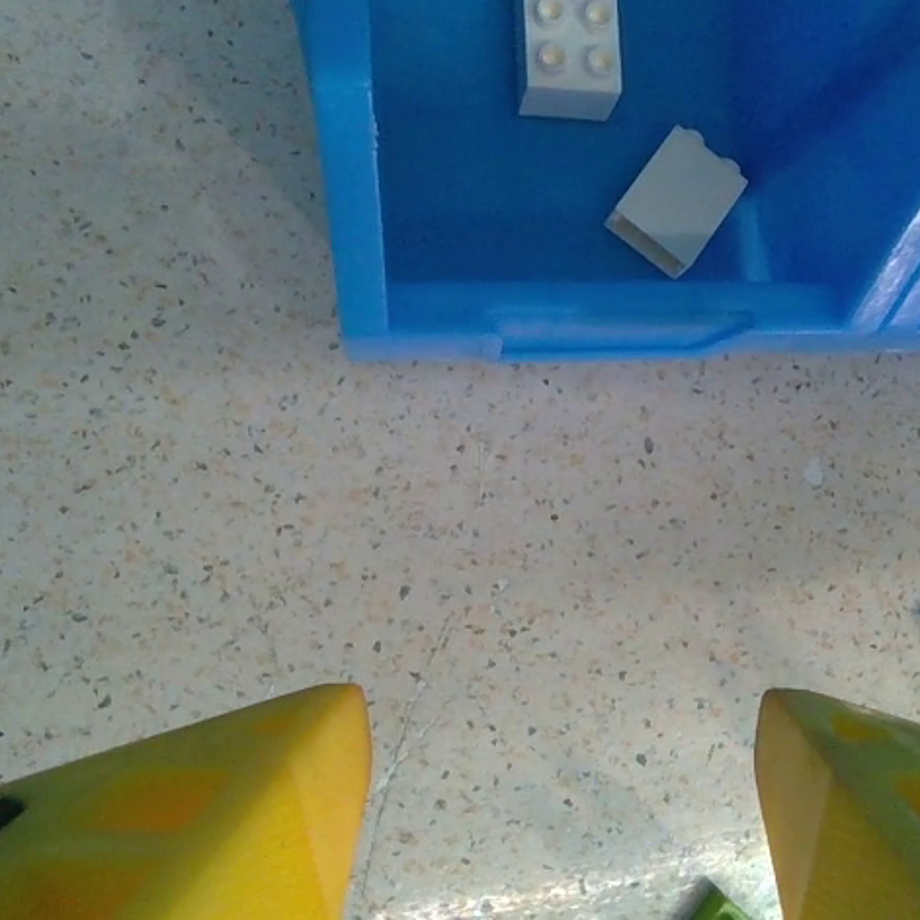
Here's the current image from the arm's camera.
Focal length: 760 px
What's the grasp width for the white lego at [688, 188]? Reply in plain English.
Around 32 mm across.
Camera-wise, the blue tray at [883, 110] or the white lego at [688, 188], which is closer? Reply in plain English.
It's the blue tray.
